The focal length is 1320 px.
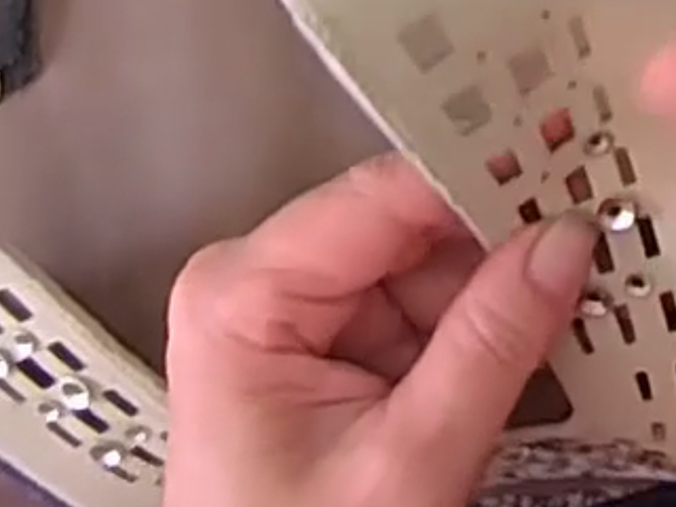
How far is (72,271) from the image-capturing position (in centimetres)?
32.0

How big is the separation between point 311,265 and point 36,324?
0.083m

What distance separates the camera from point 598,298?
269 mm

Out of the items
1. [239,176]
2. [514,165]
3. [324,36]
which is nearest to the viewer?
[324,36]

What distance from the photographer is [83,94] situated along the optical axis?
12.69 inches

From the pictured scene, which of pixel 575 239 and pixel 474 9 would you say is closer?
pixel 474 9

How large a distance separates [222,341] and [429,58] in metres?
0.071

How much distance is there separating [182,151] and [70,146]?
0.027m

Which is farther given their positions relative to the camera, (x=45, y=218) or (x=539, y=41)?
(x=45, y=218)

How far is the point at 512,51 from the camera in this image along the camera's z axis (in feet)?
0.752

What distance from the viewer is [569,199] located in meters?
0.259

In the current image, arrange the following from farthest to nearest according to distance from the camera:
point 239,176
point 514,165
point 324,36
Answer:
point 239,176, point 514,165, point 324,36

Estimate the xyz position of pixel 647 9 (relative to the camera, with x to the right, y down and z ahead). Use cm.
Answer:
(5.5, -4.3, 23.0)

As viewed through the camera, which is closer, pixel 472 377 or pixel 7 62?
pixel 472 377

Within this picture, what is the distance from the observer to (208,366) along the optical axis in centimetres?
26.1

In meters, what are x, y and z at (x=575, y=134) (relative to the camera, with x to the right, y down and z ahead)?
(0.045, -0.023, 0.248)

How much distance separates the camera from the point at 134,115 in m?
0.321

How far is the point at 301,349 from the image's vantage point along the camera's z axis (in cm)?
25.6

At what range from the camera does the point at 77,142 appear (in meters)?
0.322

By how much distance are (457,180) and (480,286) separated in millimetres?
24

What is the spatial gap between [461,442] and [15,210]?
132 millimetres

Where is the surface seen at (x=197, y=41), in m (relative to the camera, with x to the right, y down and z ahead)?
(-0.034, -0.051, 0.319)

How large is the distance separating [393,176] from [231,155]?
77 mm
